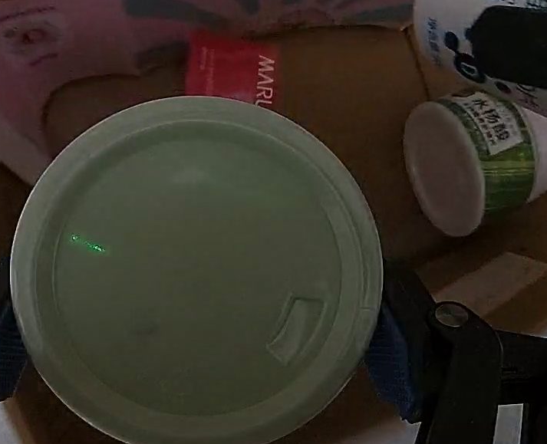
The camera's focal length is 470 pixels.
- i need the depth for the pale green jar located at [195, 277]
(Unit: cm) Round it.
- 8 cm
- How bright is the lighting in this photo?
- Dim and rather dark.
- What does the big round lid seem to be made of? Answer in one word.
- Plastic
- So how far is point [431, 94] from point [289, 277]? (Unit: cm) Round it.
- 21 cm
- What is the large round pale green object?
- It looks like the lid of a round container, seen from above.
